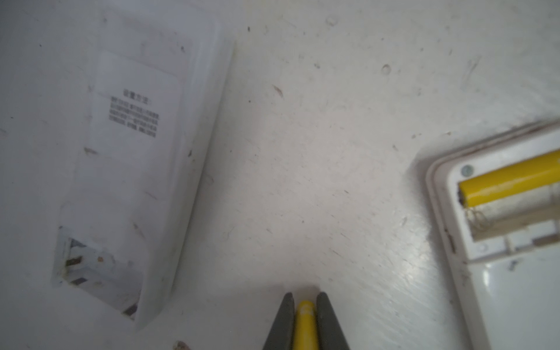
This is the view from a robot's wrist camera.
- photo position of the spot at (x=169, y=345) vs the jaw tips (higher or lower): Lower.
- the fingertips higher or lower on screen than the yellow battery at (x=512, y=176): Lower.
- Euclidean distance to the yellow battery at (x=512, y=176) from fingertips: 10 cm.
